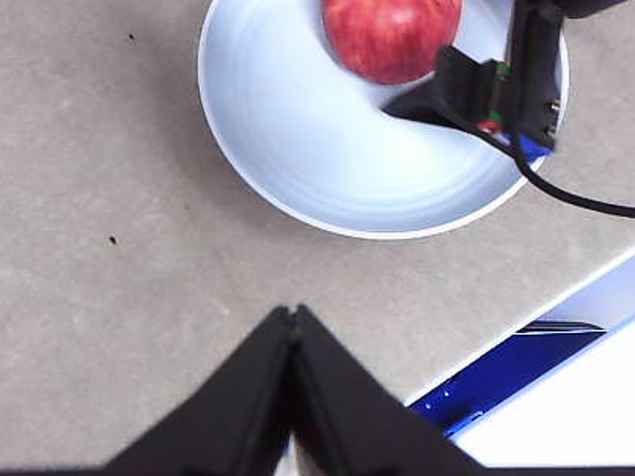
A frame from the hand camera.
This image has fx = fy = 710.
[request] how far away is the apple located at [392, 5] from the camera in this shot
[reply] Roughly 36.6 cm
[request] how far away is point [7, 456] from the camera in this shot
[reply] Roughly 35.5 cm
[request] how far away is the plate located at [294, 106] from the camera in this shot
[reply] Roughly 39.3 cm
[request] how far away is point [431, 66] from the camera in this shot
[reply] Roughly 38.3 cm
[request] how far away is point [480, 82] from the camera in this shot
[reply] Roughly 33.0 cm
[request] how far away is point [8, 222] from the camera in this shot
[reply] Roughly 37.9 cm
